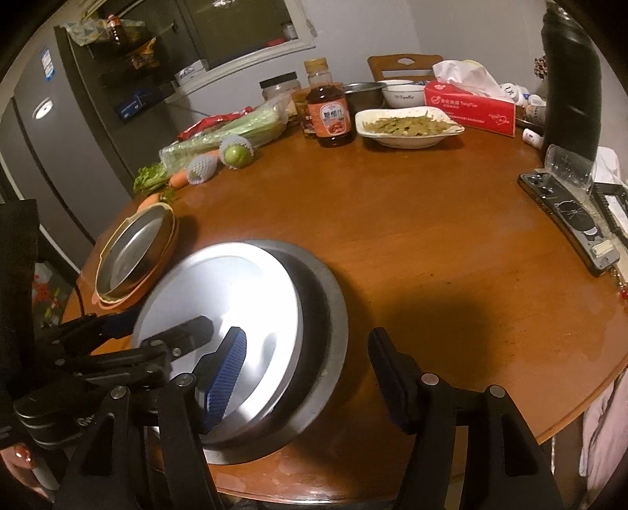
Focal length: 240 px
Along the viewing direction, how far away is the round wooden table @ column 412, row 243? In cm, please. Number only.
18.7
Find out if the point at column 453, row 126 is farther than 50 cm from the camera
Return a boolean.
false
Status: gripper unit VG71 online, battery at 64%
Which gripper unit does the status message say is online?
Unit VG71.
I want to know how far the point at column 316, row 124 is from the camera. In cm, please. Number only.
33.3
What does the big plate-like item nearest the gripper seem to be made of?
It seems to be made of shiny, silver-coloured metal.
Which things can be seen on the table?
There are metal bowls and pans, carrots, bagged leafy vegetables, a green fruit, bottles and jars, a white dish of green food, a red tissue box, a tall black bottle and a dark handheld device.
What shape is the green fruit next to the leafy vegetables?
Round, like a ball.
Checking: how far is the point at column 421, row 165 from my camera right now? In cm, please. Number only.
26.2
